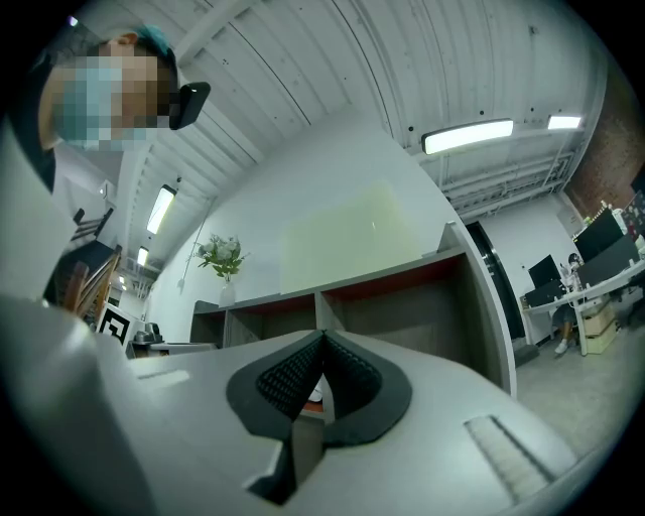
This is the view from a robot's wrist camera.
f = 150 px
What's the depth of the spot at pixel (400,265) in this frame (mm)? ~224 mm
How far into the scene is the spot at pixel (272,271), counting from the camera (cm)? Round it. ~56 cm
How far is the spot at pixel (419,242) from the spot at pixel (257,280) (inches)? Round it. ~23 in
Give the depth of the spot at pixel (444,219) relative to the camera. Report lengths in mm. ~337 mm
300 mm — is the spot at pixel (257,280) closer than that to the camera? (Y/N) N
